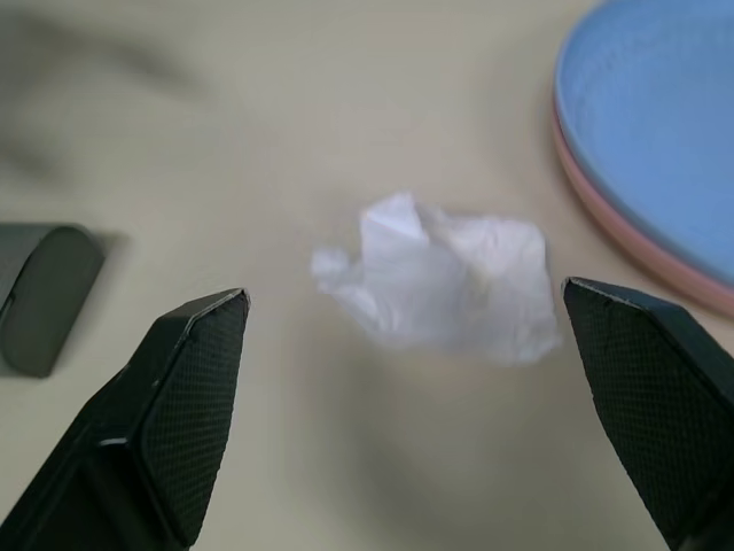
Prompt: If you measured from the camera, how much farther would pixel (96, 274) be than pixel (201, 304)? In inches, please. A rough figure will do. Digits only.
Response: 4

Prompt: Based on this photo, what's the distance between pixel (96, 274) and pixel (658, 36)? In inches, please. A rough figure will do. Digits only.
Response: 11

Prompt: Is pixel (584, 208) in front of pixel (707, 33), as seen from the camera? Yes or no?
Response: Yes.

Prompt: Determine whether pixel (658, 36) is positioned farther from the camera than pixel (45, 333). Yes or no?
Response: Yes.

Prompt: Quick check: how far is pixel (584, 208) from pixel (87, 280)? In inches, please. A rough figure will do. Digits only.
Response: 8

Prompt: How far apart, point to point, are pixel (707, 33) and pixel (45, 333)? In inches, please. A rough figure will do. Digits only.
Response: 13

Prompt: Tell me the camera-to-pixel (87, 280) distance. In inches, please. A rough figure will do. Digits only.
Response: 7

